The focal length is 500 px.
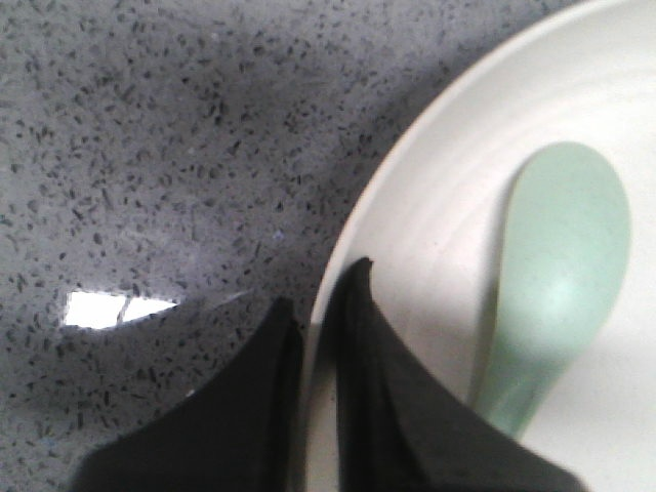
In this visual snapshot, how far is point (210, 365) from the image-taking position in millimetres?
132

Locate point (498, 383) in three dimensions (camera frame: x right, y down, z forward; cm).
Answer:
(5.0, 4.7, 14.8)

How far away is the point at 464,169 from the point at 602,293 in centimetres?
5.6

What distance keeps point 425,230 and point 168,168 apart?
0.072 meters

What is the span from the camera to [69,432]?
128 millimetres

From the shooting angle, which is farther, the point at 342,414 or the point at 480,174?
the point at 480,174

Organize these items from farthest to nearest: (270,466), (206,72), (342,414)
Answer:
(206,72) > (342,414) > (270,466)

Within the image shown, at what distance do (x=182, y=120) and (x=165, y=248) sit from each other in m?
0.034

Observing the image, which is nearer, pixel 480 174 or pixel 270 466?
pixel 270 466

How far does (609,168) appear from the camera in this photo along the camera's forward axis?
15.0 centimetres

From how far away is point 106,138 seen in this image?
0.130 meters

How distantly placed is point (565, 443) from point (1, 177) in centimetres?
17.3

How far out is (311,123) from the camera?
0.137 metres

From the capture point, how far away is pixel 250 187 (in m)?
0.135

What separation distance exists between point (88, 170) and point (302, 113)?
0.188ft

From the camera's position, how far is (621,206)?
0.150m

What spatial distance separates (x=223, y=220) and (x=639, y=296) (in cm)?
12.5

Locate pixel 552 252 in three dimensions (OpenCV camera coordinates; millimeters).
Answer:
(65, 9, 147)

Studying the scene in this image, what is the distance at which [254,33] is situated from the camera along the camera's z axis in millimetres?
136

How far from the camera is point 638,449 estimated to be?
6.05 inches

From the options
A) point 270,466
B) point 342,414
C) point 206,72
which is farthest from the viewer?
point 206,72

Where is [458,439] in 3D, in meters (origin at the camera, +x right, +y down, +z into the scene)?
(0.017, 0.029, 0.067)
